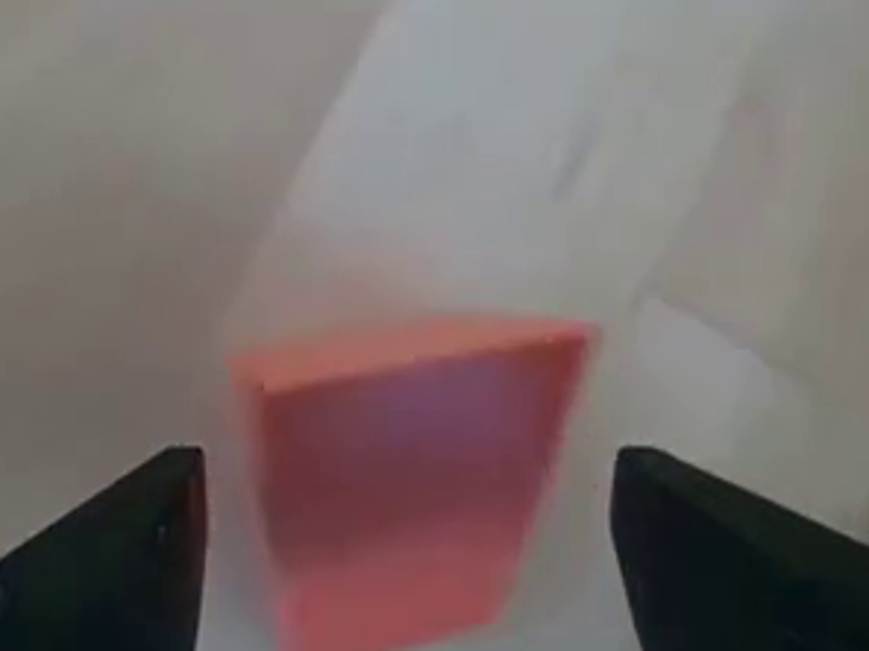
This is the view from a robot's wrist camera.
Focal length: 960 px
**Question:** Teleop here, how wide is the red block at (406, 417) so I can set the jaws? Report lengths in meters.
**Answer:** The physical width of the red block at (406, 417) comes out to 0.037 meters.

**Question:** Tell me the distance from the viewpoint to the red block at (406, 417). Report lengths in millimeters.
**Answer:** In this image, the depth of the red block at (406, 417) is roughly 109 millimeters.

